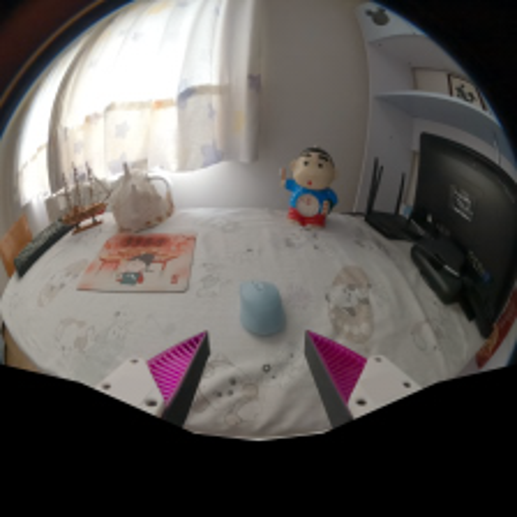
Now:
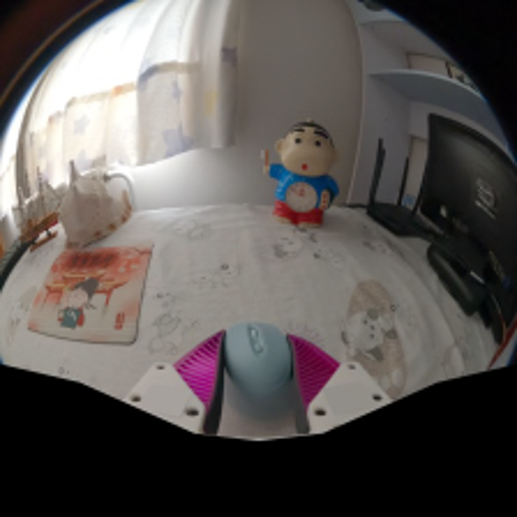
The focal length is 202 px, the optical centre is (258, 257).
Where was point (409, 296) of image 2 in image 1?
[386, 280]
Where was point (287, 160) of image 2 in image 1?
[297, 177]
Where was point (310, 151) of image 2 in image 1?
[314, 171]
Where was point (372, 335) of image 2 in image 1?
[349, 299]
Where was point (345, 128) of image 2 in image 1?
[352, 146]
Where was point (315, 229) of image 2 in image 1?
[317, 230]
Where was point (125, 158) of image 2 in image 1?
[166, 164]
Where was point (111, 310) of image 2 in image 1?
[167, 273]
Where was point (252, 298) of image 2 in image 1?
[267, 269]
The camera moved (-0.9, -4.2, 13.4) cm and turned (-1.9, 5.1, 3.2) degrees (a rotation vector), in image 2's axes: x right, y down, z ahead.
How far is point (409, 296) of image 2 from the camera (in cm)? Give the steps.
Same point in image 1: (386, 280)
Lens distortion: too large to triangulate
Depth: about 25.9 cm
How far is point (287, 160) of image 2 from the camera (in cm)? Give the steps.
Same point in image 1: (297, 177)
Lens distortion: too large to triangulate
Depth: about 34.3 cm
